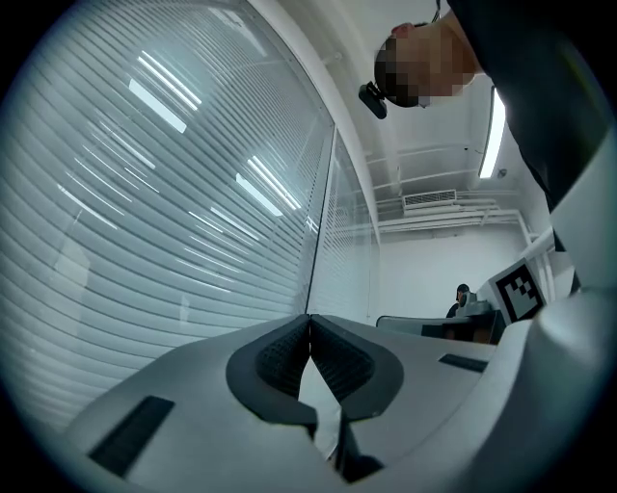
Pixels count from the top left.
Q1. How far is the spot at <258, 141> from where the picture was taken? In centimetres, please. Number only.
A1. 28.3

Q2. Can you tell me whether the spot at <241, 140> or the spot at <362, 209> is closer to the camera?
A2. spot at <241, 140>

Q3. Determine the additional camera distance of the spot at <423, 145> over the spot at <263, 194>. In centimetres, please. Number only.
A3. 129.6

